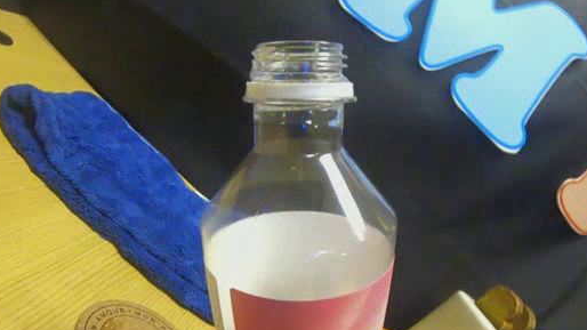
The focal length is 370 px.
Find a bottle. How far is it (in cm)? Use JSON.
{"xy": [296, 218], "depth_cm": 8.8}
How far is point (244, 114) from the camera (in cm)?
53.7
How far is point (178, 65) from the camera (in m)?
0.534
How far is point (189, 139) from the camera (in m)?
0.551
